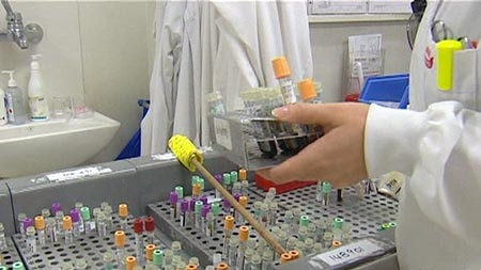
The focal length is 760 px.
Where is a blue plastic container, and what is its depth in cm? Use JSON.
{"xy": [385, 90], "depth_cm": 202.2}
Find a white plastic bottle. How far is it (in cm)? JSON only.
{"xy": [36, 92], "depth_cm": 232.6}
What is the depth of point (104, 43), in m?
2.506
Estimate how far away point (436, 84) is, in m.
1.201
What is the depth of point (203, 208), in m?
1.491
